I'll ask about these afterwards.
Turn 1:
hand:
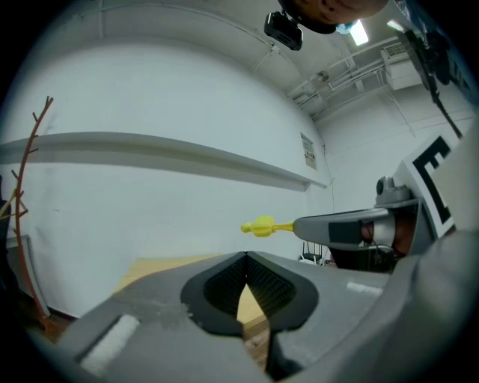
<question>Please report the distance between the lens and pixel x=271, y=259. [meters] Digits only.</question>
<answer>0.086</answer>
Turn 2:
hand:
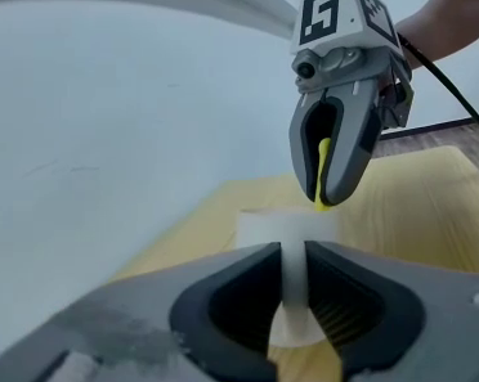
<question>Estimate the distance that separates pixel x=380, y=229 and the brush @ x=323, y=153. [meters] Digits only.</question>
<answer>0.145</answer>
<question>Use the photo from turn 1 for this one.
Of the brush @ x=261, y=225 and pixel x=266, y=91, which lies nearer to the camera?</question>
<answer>brush @ x=261, y=225</answer>
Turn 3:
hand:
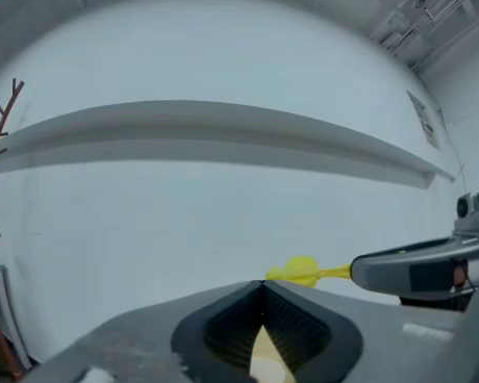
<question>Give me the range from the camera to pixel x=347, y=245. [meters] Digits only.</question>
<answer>0.646</answer>
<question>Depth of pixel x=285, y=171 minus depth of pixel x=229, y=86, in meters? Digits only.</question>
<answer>0.139</answer>
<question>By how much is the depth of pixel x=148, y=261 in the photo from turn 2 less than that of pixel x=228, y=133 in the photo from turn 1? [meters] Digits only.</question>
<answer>0.415</answer>
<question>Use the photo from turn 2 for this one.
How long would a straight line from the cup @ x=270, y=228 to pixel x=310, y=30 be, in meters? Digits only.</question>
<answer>0.172</answer>
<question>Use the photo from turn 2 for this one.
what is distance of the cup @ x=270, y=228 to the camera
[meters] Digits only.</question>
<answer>0.128</answer>
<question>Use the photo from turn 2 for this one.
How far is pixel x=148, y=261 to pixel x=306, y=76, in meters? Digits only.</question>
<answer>0.418</answer>
